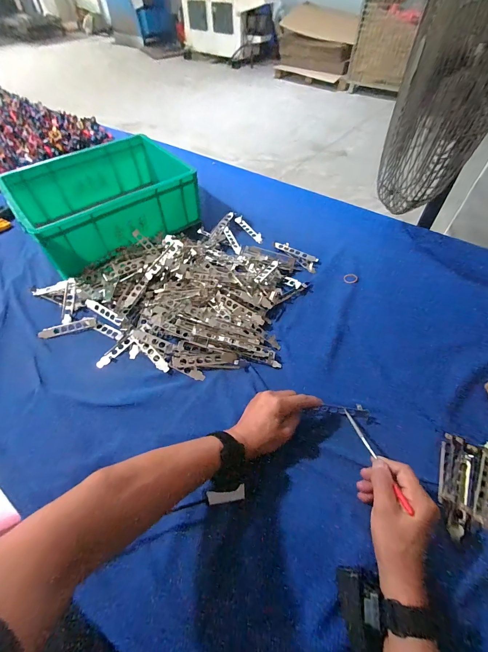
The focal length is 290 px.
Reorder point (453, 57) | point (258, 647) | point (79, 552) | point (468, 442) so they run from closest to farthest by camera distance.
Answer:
point (79, 552) → point (258, 647) → point (468, 442) → point (453, 57)

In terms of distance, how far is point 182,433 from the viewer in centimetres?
49.5

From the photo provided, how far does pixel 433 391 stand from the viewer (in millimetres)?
506

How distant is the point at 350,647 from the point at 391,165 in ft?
2.981

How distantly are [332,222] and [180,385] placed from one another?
2.268ft

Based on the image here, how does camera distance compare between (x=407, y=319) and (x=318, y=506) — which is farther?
(x=407, y=319)

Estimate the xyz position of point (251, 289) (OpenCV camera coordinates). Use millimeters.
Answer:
(17, -81, 638)

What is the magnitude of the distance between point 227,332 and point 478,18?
0.726 meters

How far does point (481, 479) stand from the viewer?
1.379 ft

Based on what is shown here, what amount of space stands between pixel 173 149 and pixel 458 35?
0.933 m

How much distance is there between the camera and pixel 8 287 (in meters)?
0.706

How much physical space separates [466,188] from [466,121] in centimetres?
47.3

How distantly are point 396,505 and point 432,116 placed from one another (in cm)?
76.1

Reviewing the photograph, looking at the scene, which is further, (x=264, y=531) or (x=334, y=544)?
(x=264, y=531)

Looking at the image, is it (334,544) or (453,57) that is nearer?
(334,544)

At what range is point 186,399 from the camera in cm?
52.3

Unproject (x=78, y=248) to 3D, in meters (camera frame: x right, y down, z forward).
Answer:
(-0.384, -0.179, 0.672)

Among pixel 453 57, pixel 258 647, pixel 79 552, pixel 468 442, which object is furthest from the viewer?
pixel 453 57

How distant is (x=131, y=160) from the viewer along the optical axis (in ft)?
2.919

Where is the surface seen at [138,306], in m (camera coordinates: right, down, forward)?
(-0.236, -0.043, 0.651)

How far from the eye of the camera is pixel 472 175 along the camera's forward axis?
92.7cm

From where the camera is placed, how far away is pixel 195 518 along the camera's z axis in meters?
0.420

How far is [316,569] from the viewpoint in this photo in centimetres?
37.0
